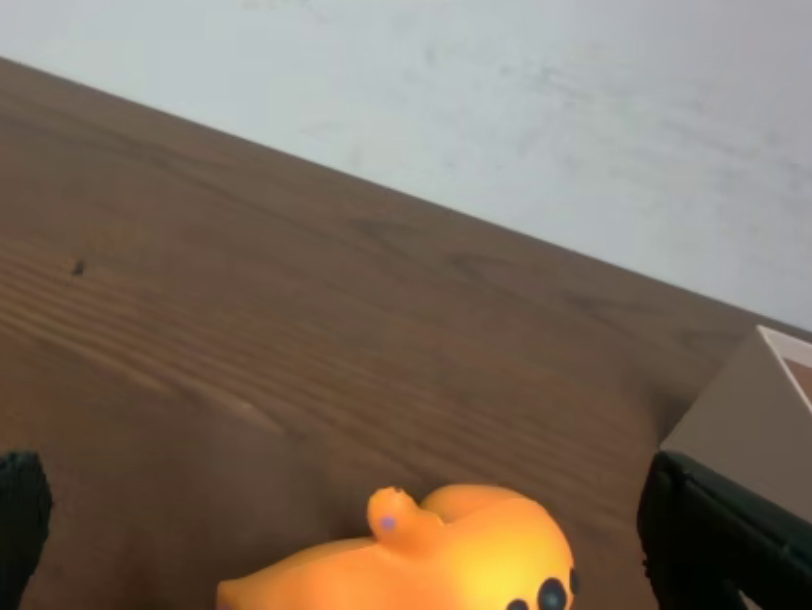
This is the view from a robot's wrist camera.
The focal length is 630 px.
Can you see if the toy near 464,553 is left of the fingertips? no
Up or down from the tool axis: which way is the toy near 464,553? down
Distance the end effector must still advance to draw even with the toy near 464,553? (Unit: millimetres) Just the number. 75
